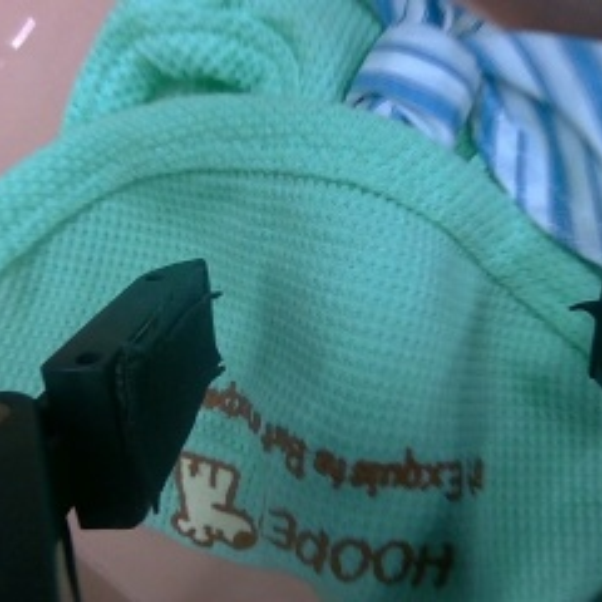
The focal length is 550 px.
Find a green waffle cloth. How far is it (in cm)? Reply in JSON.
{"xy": [415, 462], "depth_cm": 10.2}
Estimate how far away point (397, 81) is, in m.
0.102
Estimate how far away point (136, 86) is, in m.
0.115
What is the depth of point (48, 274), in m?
0.103
